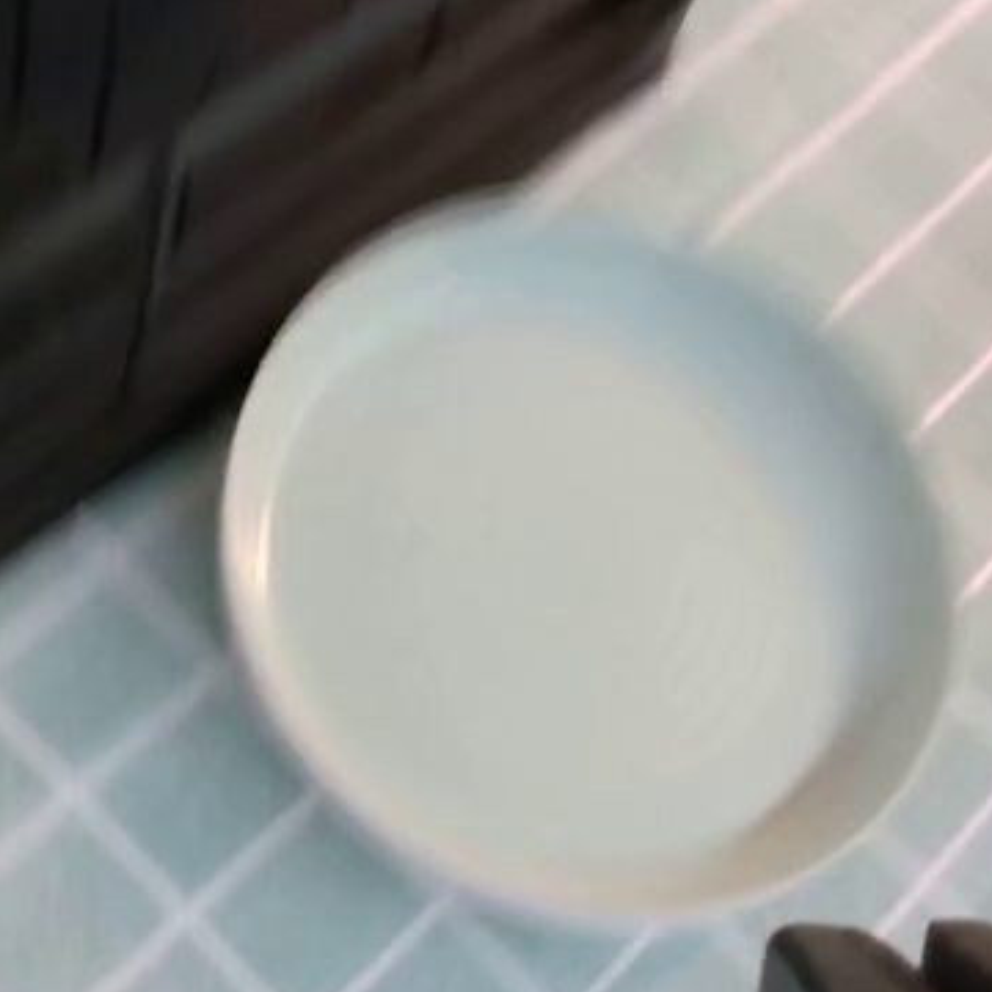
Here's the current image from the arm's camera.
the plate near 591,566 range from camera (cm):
43.7
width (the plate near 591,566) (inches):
7.2
